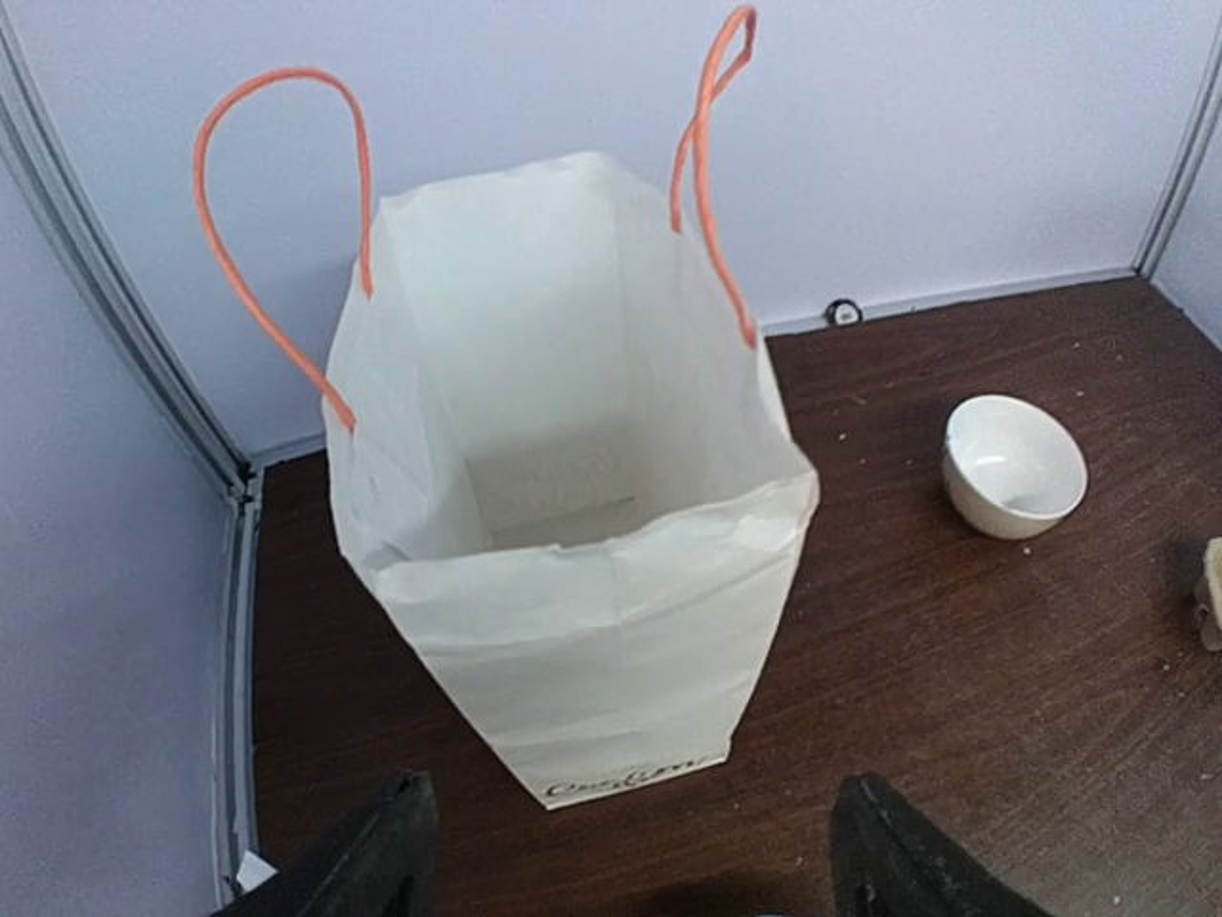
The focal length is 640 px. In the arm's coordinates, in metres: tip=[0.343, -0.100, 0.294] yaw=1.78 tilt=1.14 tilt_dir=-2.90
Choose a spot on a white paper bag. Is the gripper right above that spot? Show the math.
White paper bag: at (575, 491)
Going straight down, the gripper lands at: (661, 902)
Gap right in the picture ≈ -0.056 m
Gap up in the picture ≈ 0.265 m
Picture right, in the arm's axes = (cos(yaw), sin(yaw)) = (cos(1.78), sin(1.78)) = (-0.208, 0.978)
Picture up, in the arm's axes = (-sin(yaw), cos(yaw)) = (-0.978, -0.208)
Move = gap right × picture right + gap up × picture up = -0.056 × (-0.208, 0.978) + 0.265 × (-0.978, -0.208) = (-0.248, -0.110) m
Goal = tip + move = (0.343, -0.100) + (-0.248, -0.110) = (0.095, -0.210) m
Distance to move = √((-0.248)² + (-0.110)²) = 0.271 m
Lined up (within 0.02 m)? 0.271 ≥ 0.02, so no
